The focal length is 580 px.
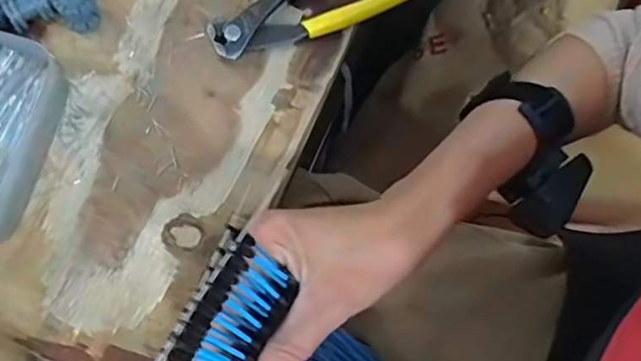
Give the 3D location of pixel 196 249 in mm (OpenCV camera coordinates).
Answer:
(-74, 41, 338)

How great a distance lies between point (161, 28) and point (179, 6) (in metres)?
0.020

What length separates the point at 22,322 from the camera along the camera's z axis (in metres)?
0.318

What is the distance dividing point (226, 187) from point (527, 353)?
0.847 ft

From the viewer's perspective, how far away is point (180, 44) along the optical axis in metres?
0.379

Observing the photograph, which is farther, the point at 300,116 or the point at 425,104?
the point at 425,104

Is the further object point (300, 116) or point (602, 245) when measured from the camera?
point (602, 245)

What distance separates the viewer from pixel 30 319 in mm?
319

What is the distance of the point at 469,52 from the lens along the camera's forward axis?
822 mm

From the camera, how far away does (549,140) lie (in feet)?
1.218

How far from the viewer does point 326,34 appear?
38.0 centimetres

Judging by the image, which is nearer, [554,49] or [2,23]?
[2,23]

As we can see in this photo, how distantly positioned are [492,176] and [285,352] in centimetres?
14.7

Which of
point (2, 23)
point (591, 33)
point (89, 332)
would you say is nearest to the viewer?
point (89, 332)

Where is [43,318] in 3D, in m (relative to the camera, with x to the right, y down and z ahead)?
(-0.160, 0.080, 0.320)

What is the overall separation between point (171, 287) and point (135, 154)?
0.287 ft

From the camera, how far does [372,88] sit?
103.2 centimetres

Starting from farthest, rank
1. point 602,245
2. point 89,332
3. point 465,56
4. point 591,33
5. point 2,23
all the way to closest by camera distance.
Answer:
point 465,56
point 602,245
point 591,33
point 2,23
point 89,332

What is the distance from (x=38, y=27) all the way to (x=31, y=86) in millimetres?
56

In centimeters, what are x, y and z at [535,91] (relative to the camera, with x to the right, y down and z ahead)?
(12.9, -5.3, 37.2)

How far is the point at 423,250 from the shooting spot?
0.295 m

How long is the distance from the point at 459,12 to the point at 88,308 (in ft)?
2.225

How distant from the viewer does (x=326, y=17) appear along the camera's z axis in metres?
0.376
